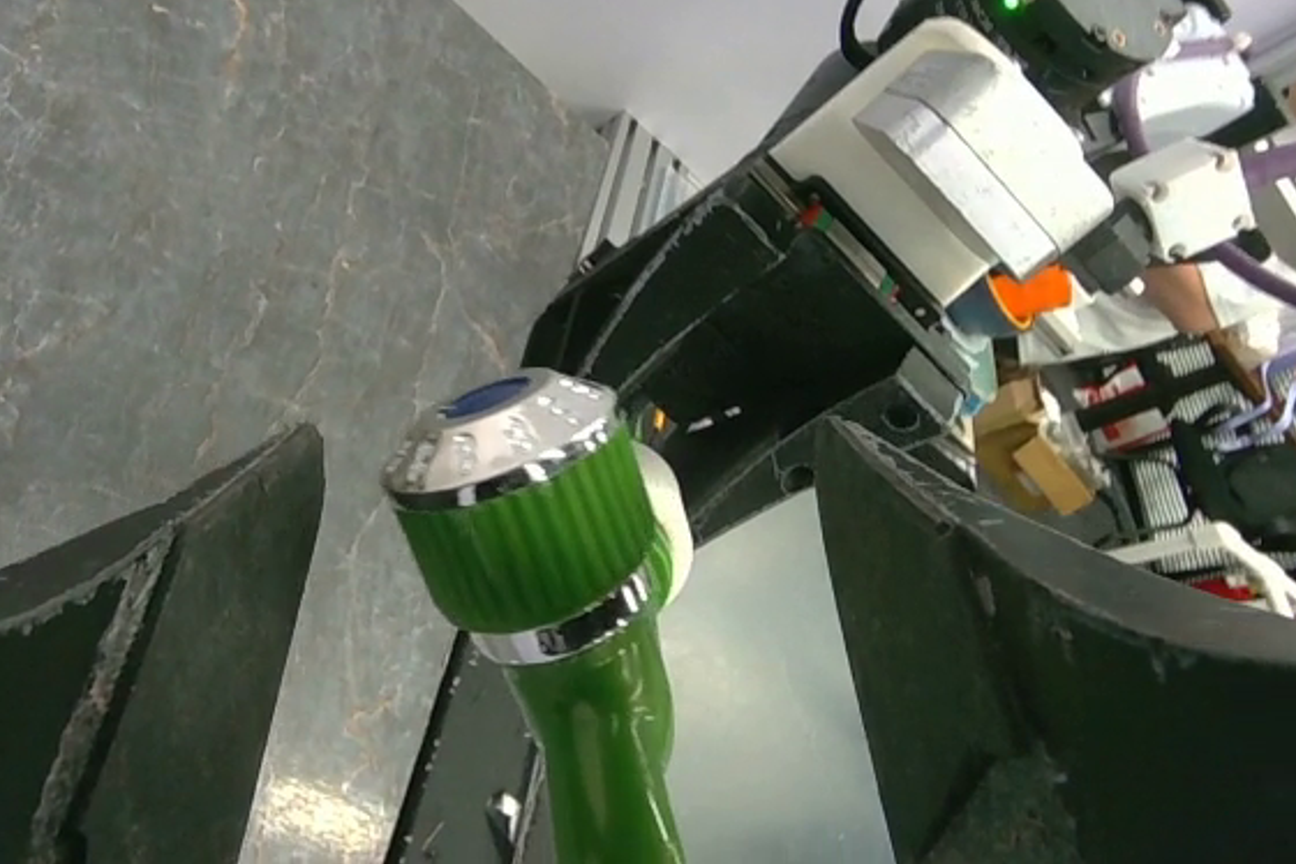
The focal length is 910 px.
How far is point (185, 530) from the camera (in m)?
0.094
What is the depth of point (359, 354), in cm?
52.4
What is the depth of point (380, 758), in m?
0.429
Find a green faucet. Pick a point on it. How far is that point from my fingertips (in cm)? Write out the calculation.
Where the fingertips would meet: pixel (567, 427), depth ≈ 14.9 cm
Green faucet: pixel (546, 544), depth ≈ 12.2 cm
Forward = object depth - fingertip depth = 12.2 - 14.9 = -2.7 cm
Right of the fingertips ≈ -0.2 cm
Down from the fingertips ≈ 1.2 cm
Total distance = √(forward² + right² + down²) = √((-2.7)² + (-0.2)² + 1.2²) = 3.0 cm
